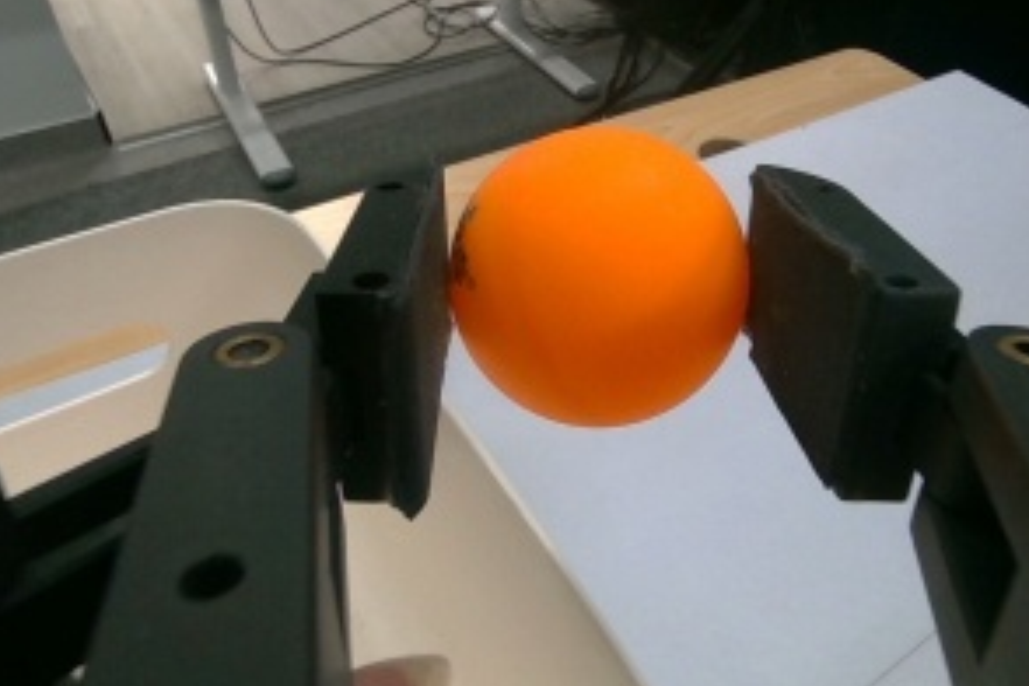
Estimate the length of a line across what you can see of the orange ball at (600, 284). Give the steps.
Physical span ≈ 4.6 cm
Endpoints: (600, 127), (600, 425)
Apparent span = 425 − 127 = 298 px
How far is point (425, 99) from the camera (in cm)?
189.1
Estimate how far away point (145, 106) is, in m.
1.76
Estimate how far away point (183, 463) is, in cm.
6.1
